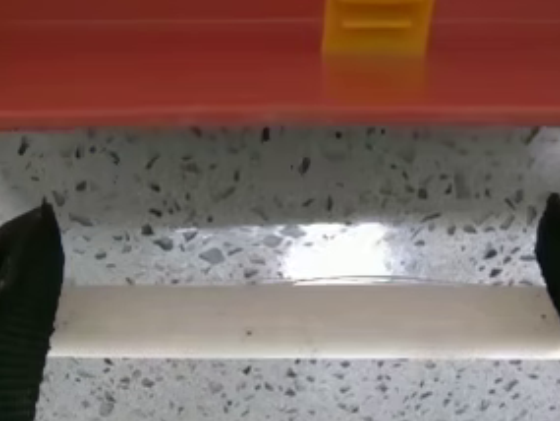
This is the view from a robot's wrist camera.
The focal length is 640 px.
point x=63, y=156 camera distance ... 5.5 inches.
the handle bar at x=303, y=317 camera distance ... 4.7 inches.
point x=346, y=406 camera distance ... 6.6 inches.
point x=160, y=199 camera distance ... 5.7 inches.
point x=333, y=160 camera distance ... 5.6 inches.
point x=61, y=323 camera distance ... 4.8 inches.
